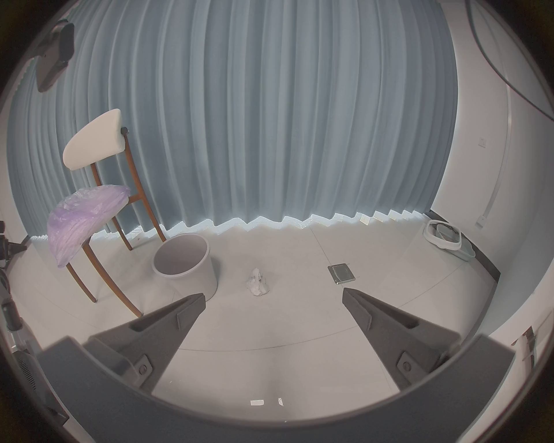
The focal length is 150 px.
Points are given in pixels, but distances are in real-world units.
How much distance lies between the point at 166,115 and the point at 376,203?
1.50 m

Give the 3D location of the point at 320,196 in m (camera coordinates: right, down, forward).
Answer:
(0.312, -0.182, 1.013)

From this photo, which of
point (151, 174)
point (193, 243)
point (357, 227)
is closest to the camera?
point (193, 243)

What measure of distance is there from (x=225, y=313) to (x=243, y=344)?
14.7cm

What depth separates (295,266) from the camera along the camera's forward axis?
2.464ft

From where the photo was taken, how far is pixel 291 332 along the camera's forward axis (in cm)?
48.0

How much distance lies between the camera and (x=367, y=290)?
1.997ft

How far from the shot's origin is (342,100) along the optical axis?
665 mm

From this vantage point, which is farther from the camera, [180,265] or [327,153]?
[327,153]

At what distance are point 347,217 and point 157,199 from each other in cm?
139.0

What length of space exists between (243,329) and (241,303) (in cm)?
11.2

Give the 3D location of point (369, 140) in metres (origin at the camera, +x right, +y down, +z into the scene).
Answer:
(0.606, -0.531, 0.797)

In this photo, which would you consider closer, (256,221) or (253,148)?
(253,148)

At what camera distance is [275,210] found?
994mm

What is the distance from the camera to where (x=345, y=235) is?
0.96m

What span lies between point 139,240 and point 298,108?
1.34m

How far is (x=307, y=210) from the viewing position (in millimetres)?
1031

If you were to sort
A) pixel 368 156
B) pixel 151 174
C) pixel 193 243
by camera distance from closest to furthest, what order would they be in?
pixel 193 243, pixel 151 174, pixel 368 156

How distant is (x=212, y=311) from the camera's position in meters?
0.54

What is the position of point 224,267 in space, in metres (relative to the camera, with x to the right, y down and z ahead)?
(-0.268, 0.231, 0.735)

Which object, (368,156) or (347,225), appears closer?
(368,156)

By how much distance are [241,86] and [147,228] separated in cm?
109.6

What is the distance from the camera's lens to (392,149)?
812mm
